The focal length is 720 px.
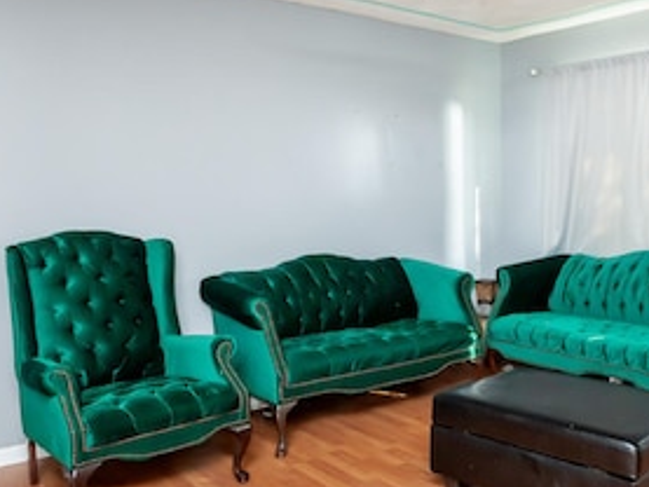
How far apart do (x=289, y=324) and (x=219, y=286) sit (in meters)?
0.47

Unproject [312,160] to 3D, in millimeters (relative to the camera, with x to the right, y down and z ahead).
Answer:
(-50, -554, 4803)

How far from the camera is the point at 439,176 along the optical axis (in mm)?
5392

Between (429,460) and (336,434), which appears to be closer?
(429,460)

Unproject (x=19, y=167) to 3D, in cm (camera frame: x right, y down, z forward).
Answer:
(-146, -39, 387)

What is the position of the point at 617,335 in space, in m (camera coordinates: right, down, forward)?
(1.66, 0.53, 3.88)

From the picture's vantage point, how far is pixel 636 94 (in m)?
4.49

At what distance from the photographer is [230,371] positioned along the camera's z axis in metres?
3.44

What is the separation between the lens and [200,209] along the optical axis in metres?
4.40

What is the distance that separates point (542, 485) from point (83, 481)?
176 cm

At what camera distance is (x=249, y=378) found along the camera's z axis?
4027 millimetres

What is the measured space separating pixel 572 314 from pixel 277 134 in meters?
2.26

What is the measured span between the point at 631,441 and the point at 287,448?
1.91 metres

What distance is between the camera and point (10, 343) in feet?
12.8

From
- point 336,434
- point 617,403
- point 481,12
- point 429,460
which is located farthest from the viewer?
point 481,12

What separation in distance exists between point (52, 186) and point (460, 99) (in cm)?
295

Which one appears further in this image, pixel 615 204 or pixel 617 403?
pixel 615 204

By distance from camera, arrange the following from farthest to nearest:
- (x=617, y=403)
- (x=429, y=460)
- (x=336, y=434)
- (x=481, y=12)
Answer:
(x=481, y=12) > (x=336, y=434) > (x=429, y=460) > (x=617, y=403)

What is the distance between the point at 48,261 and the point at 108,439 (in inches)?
40.5

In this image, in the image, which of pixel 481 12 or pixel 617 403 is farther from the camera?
pixel 481 12

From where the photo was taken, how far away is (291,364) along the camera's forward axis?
384 centimetres

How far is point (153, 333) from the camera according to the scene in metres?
3.86

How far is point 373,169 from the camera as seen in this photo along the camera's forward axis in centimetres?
508
